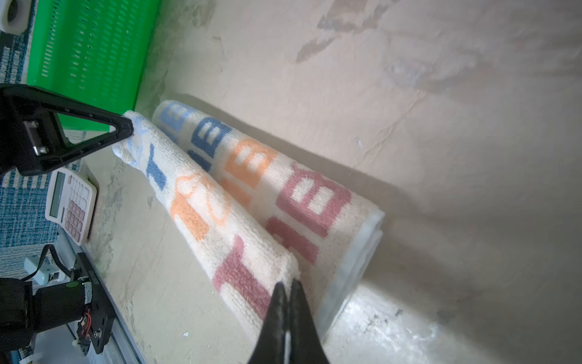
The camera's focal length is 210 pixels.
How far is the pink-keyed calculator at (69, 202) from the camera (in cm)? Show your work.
Physical size ≈ 12.2 cm
Edges: (64, 231), (76, 172)
Size in pixels = √((76 − 64)² + (231 − 172)²) = 60 px
Depth = focal length × physical size / size in pixels = 210 × 12.2 / 60 = 42.7 cm
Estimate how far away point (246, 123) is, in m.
0.200
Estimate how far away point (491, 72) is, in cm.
10.7
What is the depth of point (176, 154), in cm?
17.5
